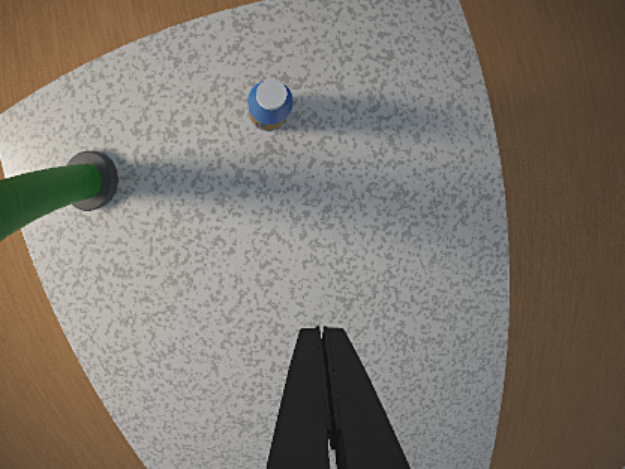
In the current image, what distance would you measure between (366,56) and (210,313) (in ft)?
1.496

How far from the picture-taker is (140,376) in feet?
1.665

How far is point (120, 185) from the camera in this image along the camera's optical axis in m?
0.445

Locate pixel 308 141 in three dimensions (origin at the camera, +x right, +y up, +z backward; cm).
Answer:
(-0.5, 13.1, -47.5)

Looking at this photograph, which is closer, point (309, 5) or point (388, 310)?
point (309, 5)

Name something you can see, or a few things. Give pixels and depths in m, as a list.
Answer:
- bottle (270, 99): 0.323 m

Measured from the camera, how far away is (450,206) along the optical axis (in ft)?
1.724

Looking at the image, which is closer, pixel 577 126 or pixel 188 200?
pixel 188 200

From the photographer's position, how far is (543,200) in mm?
1428

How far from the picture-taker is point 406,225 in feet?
1.709

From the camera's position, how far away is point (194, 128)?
17.59 inches

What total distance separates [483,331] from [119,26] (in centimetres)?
151.8

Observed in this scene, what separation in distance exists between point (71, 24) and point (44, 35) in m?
0.138

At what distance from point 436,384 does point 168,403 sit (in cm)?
51.1

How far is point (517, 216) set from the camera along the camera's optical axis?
4.662 feet

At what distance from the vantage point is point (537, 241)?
4.816ft

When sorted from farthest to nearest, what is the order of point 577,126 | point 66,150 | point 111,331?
point 577,126, point 111,331, point 66,150

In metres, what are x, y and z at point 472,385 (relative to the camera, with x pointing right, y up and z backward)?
(0.342, -0.302, -0.615)
